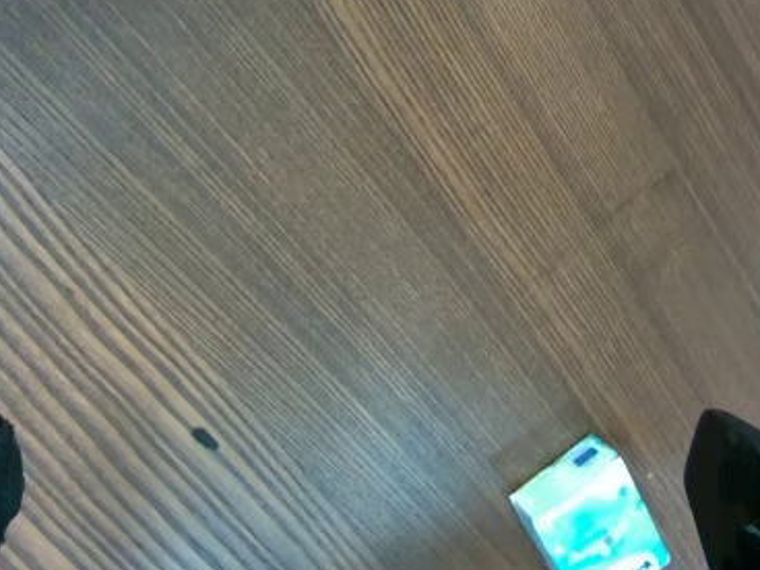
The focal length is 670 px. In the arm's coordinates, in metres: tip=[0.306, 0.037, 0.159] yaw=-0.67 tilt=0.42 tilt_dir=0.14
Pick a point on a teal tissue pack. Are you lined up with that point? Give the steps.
Teal tissue pack: pixel (581, 507)
Spot straight below the gripper: (218, 230)
Offset right in the picture ≈ 0.157 m
Offset up in the picture ≈ -0.129 m
Picture right, in the arm's axes = (cos(yaw), sin(yaw)) = (cos(-0.67), sin(-0.67)) = (0.784, -0.621)
Picture up, in the arm's axes = (-sin(yaw), cos(yaw)) = (0.621, 0.784)
Move = offset right · picture right + offset up · picture up = 0.157 · (0.784, -0.621) + (-0.129) · (0.621, 0.784) = (0.043, -0.199) m
New position = tip + move = (0.306, 0.037) + (0.043, -0.199) = (0.349, -0.162) m
Length of the move = √(0.043² + (-0.199)²) = 0.204 m
Lined up (within 0.02 m)? 0.204 ≥ 0.02, so no
